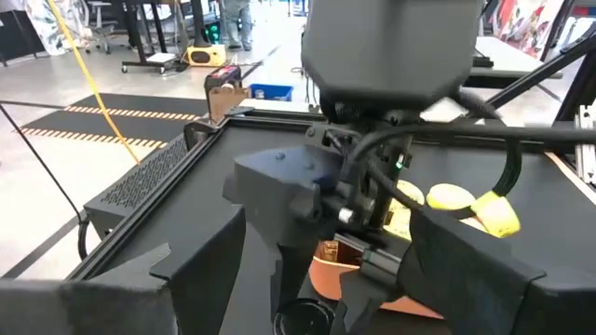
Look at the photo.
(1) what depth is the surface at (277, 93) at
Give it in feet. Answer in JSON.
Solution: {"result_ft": 9.5}
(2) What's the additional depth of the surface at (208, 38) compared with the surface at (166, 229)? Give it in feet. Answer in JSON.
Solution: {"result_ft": 13.0}
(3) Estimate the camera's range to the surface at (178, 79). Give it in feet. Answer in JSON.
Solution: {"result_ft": 12.2}
